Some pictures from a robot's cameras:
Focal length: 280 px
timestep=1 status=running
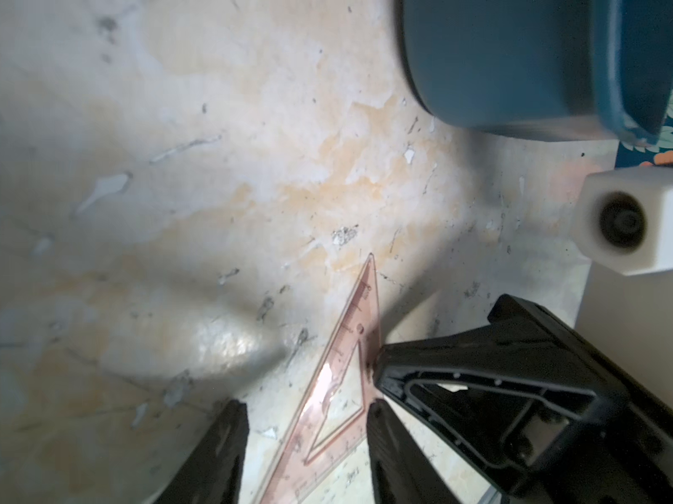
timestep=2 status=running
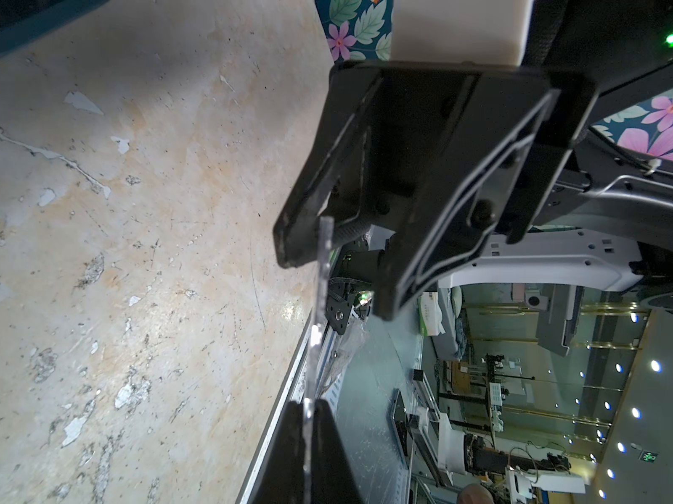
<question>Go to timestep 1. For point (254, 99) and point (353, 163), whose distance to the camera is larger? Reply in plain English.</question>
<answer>Between point (254, 99) and point (353, 163), the more distant from the lens is point (353, 163).</answer>
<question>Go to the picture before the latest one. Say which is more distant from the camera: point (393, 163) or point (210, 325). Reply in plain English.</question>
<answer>Of the two, point (393, 163) and point (210, 325), the farther is point (393, 163).</answer>
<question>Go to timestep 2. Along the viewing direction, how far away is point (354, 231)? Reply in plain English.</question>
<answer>By my estimate, point (354, 231) is 0.130 metres from the camera.</answer>
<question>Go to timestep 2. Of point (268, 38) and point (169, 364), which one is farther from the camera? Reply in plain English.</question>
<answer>When point (169, 364) and point (268, 38) are compared by camera distance, the farther is point (268, 38).</answer>
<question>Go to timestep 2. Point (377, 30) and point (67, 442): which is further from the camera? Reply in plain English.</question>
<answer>Ranking point (377, 30) and point (67, 442) by depth, the farther comes out as point (377, 30).</answer>
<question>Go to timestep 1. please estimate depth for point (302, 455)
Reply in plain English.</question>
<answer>The distance from the camera to point (302, 455) is 0.114 metres.</answer>
